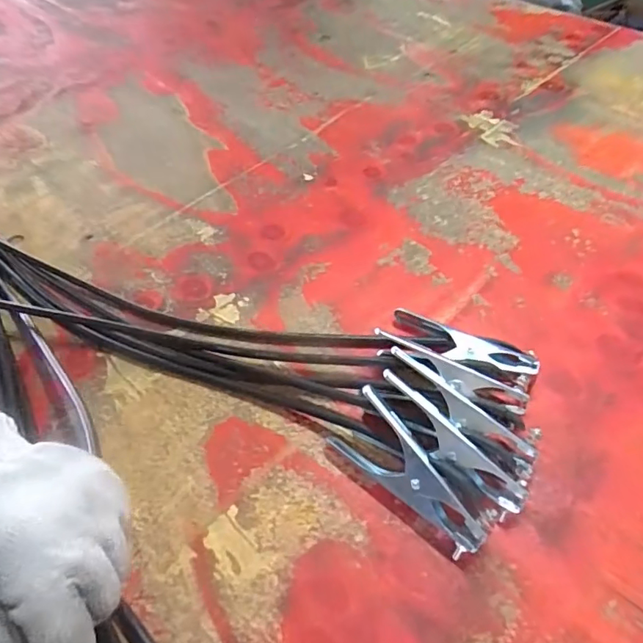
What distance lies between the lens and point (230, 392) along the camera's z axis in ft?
1.536

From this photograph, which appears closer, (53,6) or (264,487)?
(264,487)

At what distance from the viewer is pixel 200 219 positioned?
2.074ft

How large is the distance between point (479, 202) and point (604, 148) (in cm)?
20.3

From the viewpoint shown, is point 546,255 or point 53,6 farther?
point 53,6

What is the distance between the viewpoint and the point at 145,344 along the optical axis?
1.649 ft

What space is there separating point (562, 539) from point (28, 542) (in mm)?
345

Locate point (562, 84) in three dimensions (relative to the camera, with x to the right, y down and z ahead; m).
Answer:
(0.370, -0.363, 0.782)

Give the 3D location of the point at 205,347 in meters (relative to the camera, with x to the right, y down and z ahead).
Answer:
(-0.112, 0.025, 0.491)

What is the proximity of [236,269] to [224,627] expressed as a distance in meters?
0.348

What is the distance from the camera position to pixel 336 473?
41.6 cm

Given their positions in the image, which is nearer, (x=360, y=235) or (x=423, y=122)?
(x=360, y=235)

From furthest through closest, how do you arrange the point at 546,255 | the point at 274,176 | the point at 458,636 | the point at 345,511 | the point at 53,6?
the point at 53,6
the point at 274,176
the point at 546,255
the point at 345,511
the point at 458,636

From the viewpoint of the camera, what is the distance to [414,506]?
382 mm

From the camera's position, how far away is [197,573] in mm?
374

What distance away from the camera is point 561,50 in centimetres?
85.1

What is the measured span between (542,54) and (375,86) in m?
0.289

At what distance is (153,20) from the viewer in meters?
1.044

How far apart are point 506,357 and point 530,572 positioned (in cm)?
17.2

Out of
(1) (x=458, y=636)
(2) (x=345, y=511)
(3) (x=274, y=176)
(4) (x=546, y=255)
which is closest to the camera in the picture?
(1) (x=458, y=636)

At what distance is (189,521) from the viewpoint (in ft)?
1.308

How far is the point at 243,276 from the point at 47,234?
26.4 cm

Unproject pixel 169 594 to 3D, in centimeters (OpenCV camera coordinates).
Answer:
(-11.0, 19.6, 36.7)
